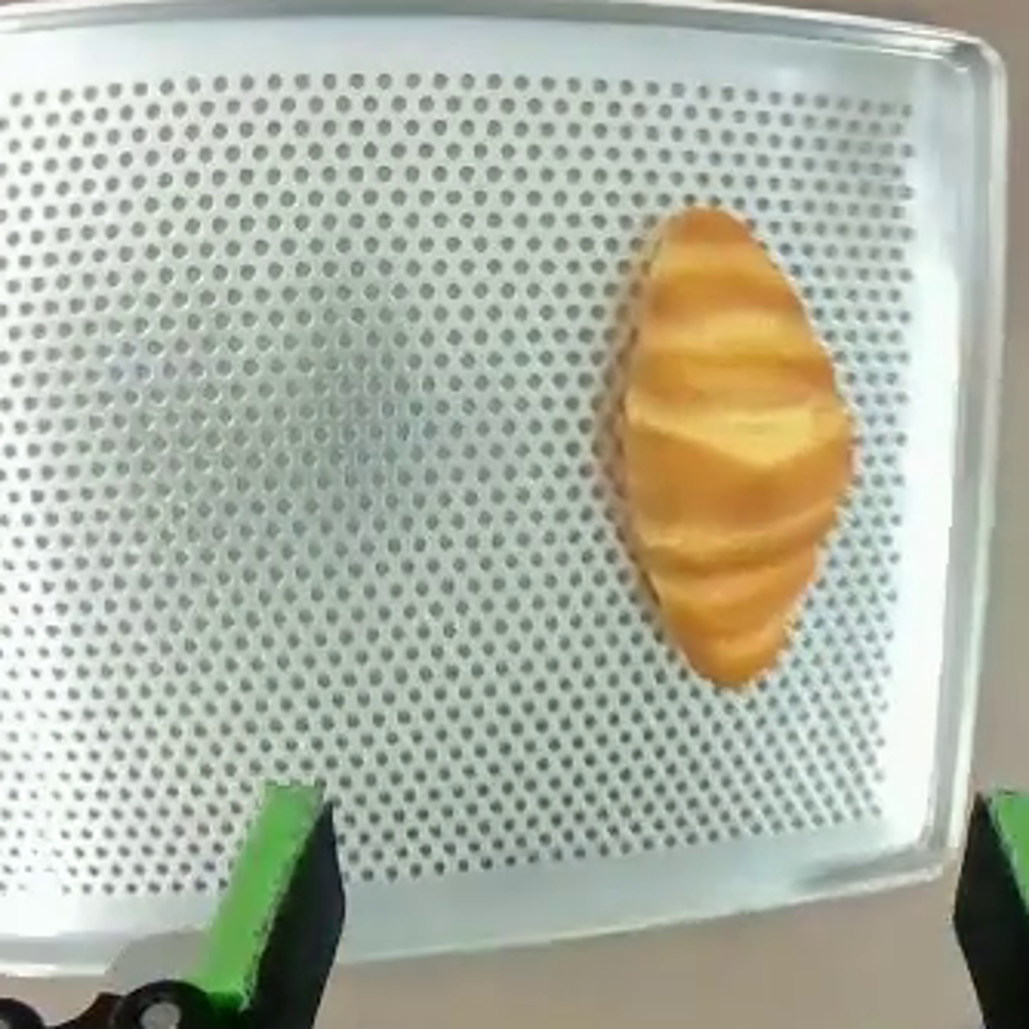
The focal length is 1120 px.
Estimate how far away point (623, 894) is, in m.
0.38
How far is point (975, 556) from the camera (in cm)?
38.0
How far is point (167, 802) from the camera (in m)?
0.33
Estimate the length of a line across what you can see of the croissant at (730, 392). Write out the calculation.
Physical size ≈ 14.3 cm
Endpoints: (730, 214), (730, 688)
Size in the image = 688 − 214 = 474 px
